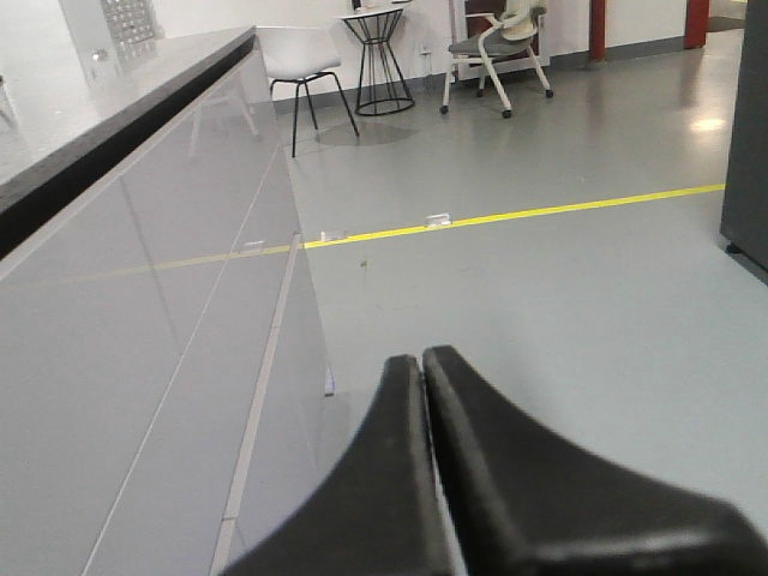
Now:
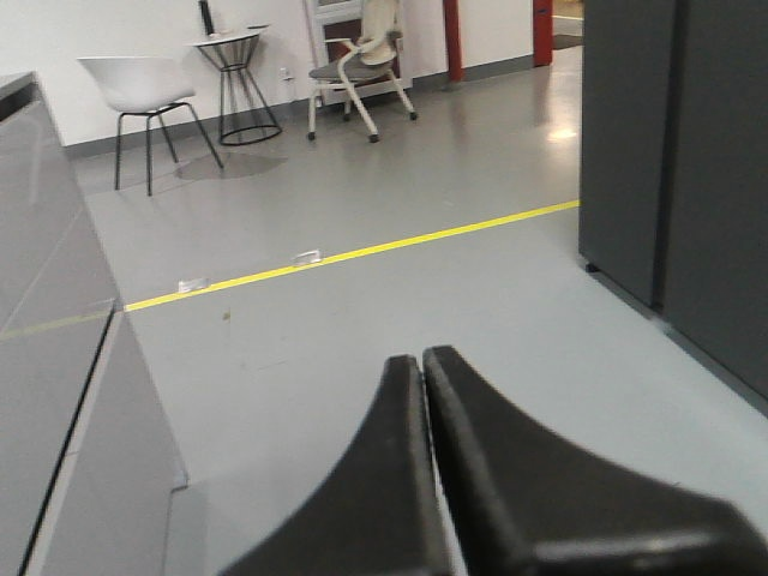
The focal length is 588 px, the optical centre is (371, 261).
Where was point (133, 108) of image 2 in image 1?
[286, 75]
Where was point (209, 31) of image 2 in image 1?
[356, 5]
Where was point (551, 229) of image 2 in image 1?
[690, 210]
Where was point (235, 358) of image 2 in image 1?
[371, 299]
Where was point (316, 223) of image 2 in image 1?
[446, 190]
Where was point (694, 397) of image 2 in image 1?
out of view
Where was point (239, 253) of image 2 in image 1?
[374, 212]
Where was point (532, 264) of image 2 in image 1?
[665, 241]
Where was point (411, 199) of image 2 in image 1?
[542, 173]
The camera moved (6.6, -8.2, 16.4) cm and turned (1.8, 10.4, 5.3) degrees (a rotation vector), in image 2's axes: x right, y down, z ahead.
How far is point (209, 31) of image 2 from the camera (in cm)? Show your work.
Match in image 1: (356, 5)
Lens distortion: small
Corrected for the turn = (356, 5) rotated by (-1.8, -10.4, -5.3) degrees = (225, 28)
Parallax in x = 225 − 209 = 16 px
Pixels from centre = 225 − 371 = -146 px
Depth = (focal length × move right − pixels from centre × move ahead) / parallax = (588 × 6.6 − (-146) × 16.4) / 16 = (3880.8 − (-2394.4)) / 16 = 6275.2 / 16 = 392.2 cm
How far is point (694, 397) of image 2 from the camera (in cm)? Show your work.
Match in image 1: out of view, so can't triangulate
Depth ≈ 129.1 cm
